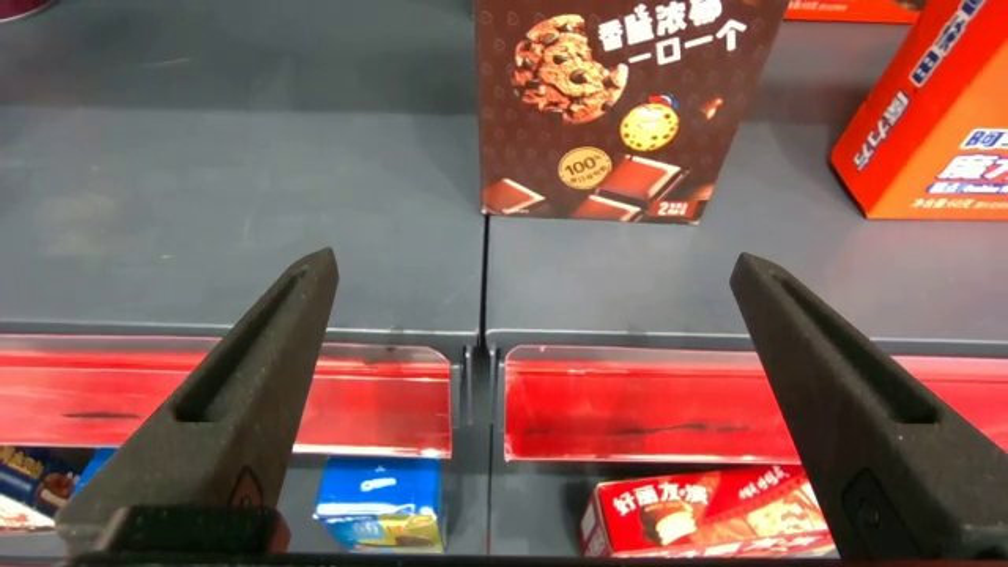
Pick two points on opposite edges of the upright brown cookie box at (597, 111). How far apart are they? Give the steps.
Actual size ~ 9.3 cm
Edges: (479, 111), (744, 111)
Size in the image = 744 - 479 = 265 px
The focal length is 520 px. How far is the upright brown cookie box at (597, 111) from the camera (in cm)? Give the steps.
Depth = focal length * actual size / size in the image = 520 * 9.3 / 265 = 18.2 cm
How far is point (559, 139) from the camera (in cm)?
19.1
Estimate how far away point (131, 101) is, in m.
0.270
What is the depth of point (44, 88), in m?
0.275
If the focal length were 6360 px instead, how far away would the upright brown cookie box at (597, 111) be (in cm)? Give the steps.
Depth = focal length * actual size / size in the image = 6360 * 9.3 / 265 = 223.2 cm
